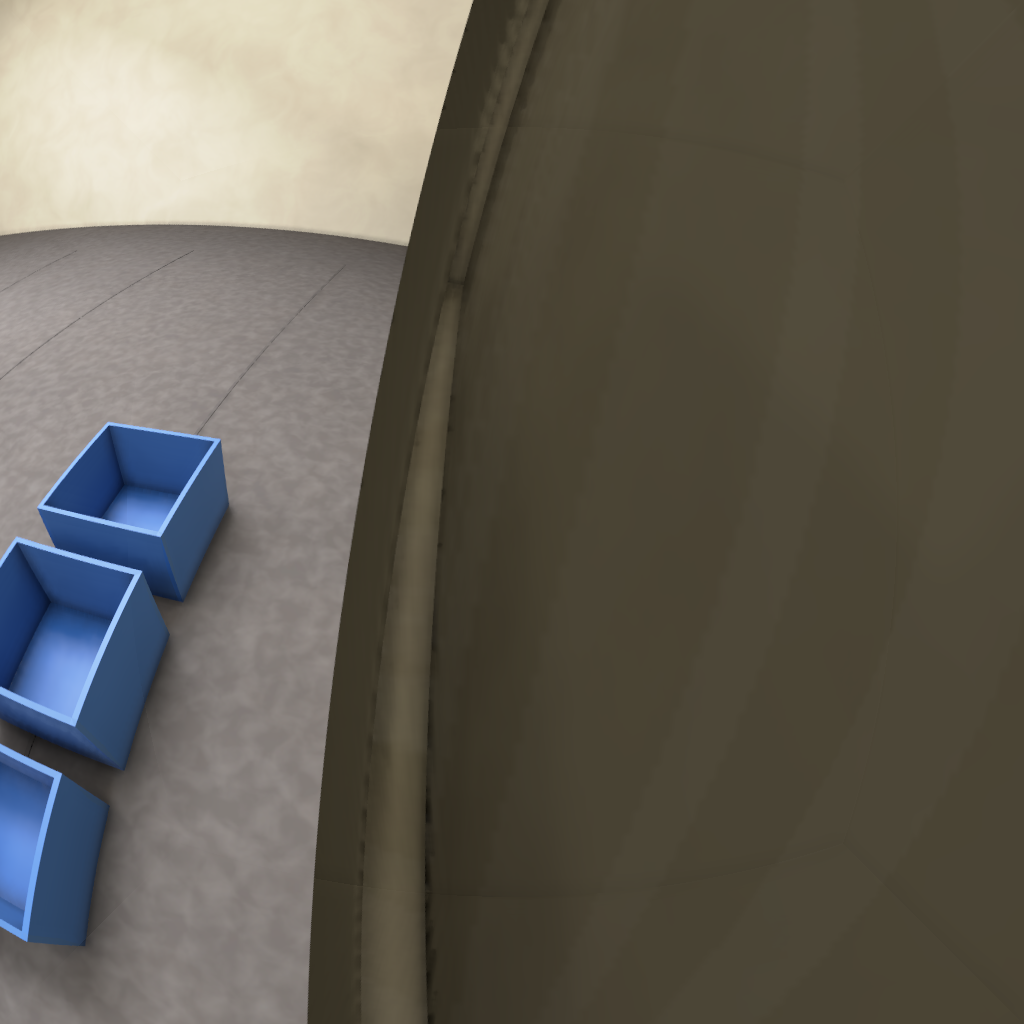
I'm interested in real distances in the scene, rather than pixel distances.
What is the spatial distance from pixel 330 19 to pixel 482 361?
3253 mm

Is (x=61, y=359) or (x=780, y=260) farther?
(x=61, y=359)

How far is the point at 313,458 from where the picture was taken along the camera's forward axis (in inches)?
46.05

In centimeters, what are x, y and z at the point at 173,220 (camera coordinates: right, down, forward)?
(-254.1, -218.8, 259.9)

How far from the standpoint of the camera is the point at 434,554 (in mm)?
1051

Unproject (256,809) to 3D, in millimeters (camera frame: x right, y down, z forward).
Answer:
(-380, 442, 566)

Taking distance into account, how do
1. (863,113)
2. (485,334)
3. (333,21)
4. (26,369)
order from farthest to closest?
(333,21) → (26,369) → (485,334) → (863,113)

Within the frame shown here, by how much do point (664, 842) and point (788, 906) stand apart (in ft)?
0.181

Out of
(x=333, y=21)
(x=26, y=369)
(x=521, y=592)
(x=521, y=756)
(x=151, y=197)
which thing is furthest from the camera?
(x=151, y=197)

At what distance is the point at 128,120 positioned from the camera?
1.956 metres

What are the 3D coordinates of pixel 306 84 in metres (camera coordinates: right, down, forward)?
(-1.344, -2.796, 2.136)

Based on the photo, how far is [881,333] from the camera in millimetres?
80

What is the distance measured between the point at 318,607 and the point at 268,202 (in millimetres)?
3259

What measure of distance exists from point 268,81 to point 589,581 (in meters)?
3.800

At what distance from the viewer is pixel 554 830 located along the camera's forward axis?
20.1 cm

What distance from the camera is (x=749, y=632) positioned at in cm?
11.3

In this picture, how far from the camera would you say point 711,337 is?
0.149 metres

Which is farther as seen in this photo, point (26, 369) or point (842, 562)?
point (26, 369)

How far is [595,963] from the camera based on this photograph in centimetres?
13.1

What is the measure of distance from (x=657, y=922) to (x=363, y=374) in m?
1.637

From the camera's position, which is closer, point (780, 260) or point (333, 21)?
point (780, 260)

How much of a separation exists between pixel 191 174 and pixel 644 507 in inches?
159.23

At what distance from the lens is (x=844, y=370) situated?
9.1 centimetres
